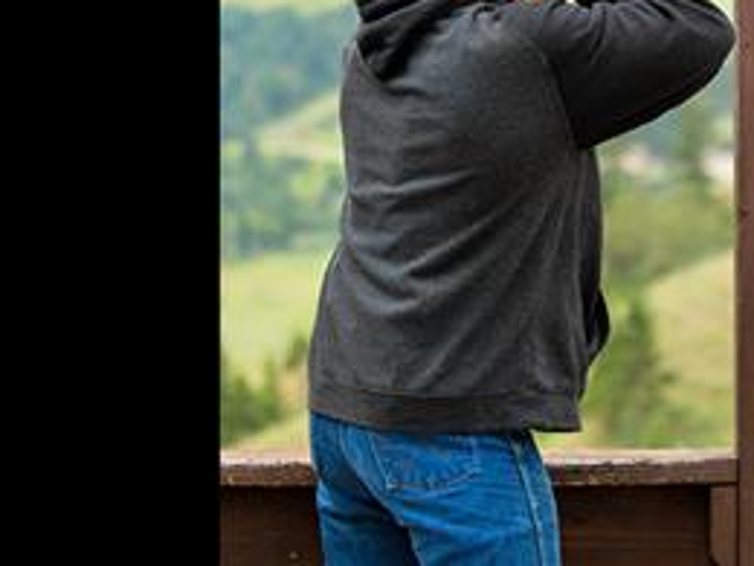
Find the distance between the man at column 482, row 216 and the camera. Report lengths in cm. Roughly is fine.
It's 427 centimetres away.
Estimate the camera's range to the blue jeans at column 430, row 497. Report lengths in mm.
I'd say 4244 millimetres.
